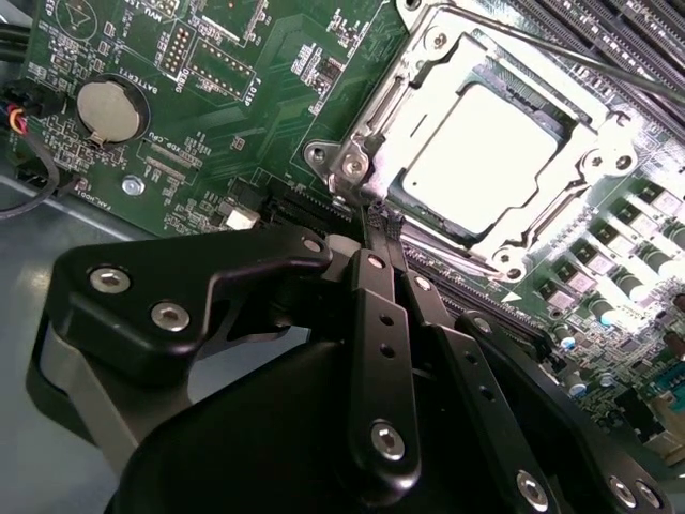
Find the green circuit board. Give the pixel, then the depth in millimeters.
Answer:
(269,65), 136 millimeters

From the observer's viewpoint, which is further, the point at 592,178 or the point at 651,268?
the point at 651,268

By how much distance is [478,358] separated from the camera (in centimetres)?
9.6

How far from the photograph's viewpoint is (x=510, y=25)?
0.13m

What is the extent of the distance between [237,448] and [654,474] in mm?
224

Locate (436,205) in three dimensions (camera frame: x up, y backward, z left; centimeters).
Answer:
(1.7, -15.1, -3.4)

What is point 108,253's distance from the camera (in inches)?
3.11

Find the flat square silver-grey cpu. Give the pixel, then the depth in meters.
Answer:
(482,138), 0.139 meters

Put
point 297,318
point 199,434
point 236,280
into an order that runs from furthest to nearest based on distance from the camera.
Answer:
point 297,318, point 236,280, point 199,434

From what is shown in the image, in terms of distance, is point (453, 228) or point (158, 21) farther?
point (453, 228)

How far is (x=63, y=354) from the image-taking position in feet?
0.23

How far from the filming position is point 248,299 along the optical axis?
102mm

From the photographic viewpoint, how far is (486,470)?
67 millimetres

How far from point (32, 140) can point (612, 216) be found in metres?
0.20

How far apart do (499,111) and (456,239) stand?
0.05 metres

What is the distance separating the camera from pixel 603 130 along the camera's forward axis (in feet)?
0.46

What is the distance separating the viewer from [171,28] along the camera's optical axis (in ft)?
0.43

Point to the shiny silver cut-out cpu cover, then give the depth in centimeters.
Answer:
(429, 81), 13.1 centimeters

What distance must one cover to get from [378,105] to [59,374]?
0.11 metres

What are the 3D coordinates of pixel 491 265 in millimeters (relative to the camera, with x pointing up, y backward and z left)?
(-4, -167, -60)

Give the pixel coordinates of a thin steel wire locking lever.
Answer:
[578, 58]
